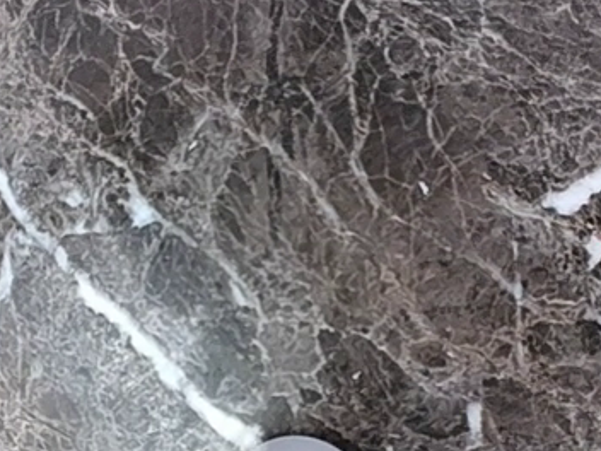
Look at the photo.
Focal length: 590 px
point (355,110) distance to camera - 13.4 cm
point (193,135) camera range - 13.9 cm
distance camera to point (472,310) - 12.8 cm
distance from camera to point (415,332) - 13.0 cm
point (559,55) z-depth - 12.7 cm
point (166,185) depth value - 14.0 cm
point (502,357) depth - 12.6 cm
